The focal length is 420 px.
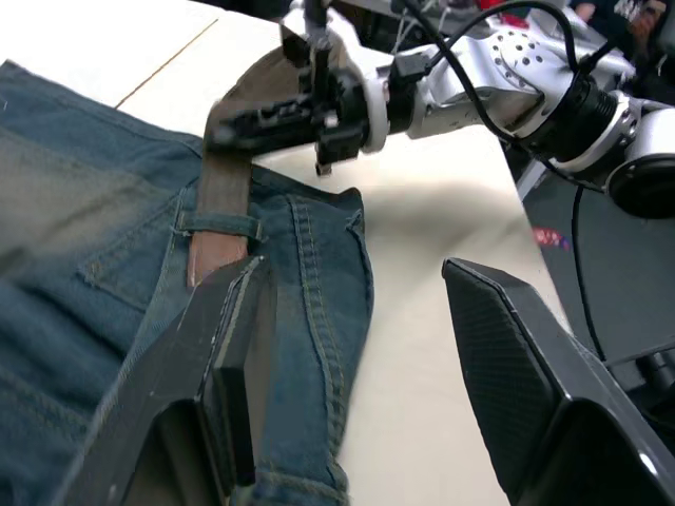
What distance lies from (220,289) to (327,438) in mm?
156

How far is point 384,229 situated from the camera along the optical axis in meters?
0.34

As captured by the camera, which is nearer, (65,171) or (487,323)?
(487,323)

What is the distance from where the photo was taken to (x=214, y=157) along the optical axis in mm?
301

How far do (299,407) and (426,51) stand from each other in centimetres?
23.7

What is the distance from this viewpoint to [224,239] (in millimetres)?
267

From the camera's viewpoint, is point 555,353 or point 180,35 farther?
point 180,35

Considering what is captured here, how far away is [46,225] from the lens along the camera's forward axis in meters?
0.25

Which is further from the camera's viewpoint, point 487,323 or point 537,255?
point 537,255

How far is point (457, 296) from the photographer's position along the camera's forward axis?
0.09 m

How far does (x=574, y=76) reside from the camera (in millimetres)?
284

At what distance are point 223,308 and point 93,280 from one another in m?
0.20

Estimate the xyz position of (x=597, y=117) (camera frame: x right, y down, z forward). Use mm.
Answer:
(185, -95, 292)

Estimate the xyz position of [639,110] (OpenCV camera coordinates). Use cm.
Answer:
(22.2, -10.4, 30.1)

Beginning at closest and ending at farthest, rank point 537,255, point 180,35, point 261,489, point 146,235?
point 261,489 < point 146,235 < point 537,255 < point 180,35

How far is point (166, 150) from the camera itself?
1.070 feet

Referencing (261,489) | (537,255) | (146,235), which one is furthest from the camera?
(537,255)

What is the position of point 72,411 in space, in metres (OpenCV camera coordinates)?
(-0.117, 0.071, 0.182)

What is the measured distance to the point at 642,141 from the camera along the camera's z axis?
11.52 inches

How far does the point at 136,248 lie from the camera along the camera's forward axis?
0.25m

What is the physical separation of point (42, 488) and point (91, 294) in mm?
94

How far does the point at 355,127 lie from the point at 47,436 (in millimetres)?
233

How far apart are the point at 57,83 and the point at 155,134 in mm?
122
